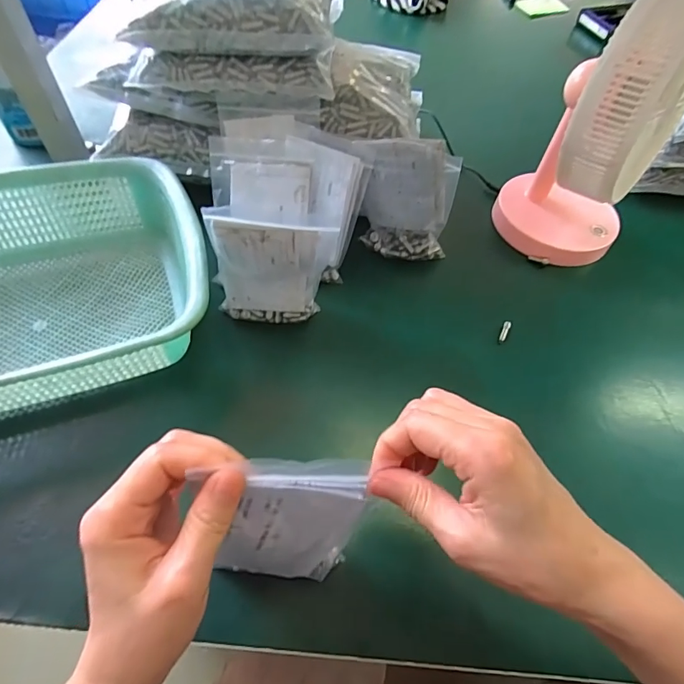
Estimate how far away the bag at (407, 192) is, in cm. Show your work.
Edge pixels: (407, 139), (407, 260)
Physical size ≈ 11.6 cm
Size in the image = 260 - 139 = 121 px
Focal length ≈ 440 px
Distance = focal length * physical size / size in the image = 440 * 11.6 / 121 = 42.2 cm
